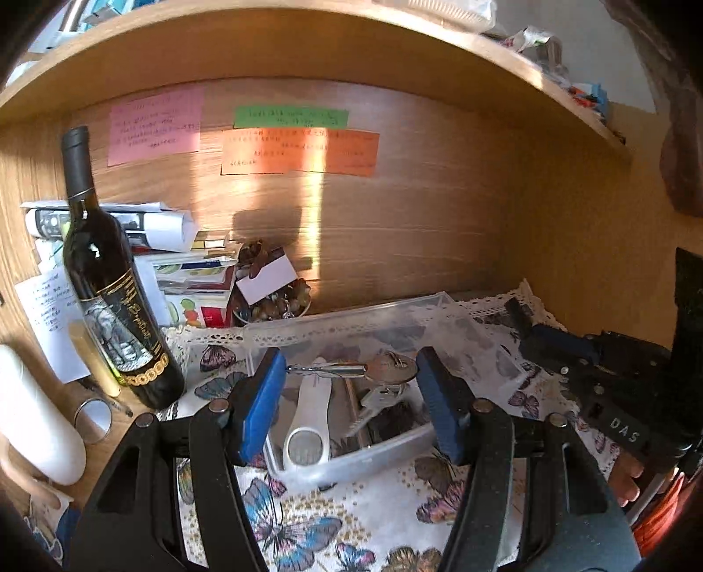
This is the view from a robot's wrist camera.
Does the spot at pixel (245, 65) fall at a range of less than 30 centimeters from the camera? Yes.
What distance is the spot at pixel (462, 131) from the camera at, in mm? 346
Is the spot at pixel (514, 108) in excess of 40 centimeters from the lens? No.
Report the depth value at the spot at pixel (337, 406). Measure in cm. 26.5
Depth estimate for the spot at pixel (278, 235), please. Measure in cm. 36.6
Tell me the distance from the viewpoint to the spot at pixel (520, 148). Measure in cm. 37.7
